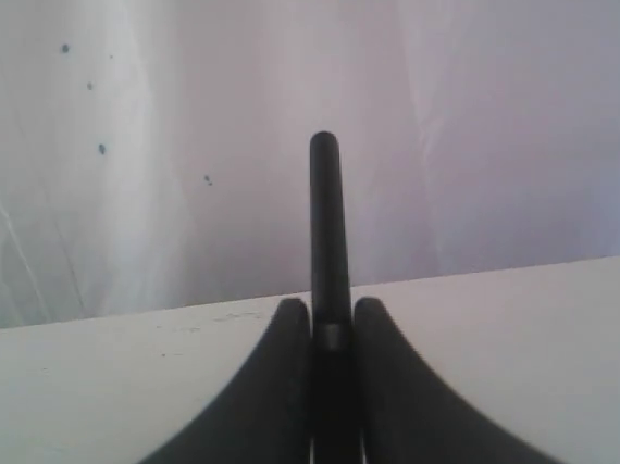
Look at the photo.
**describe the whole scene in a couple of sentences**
Two dark gripper fingers come up from the bottom of the frame, with a long black rod pointing up between them. Behind them is a plain, light-coloured surface with a few faint marks. Beyond its edge is a pale, slightly purplish backdrop with a few dark spots at the left.

**Pixel (152, 123) is how far from the camera in centimetres?**
It's about 53.6 cm away.

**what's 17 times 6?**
17 times 6 is 102.

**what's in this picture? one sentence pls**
A dark, slender rod with a rounded tip stands upright between two dark gripper fingers, in front of a pale surface and a whitish backdrop.

**What distance separates pixel (405, 252) from the camera in centimetres?**
Its depth is about 55.6 cm.

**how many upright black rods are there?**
Just one

**How far away does the point at (327, 222) sit from the point where this was shot in centimetres?**
Maybe 12.9 cm.

**Where along the depth axis is pixel (173, 271), counting from the camera in centimetres?**
I'd estimate 59.5 cm.

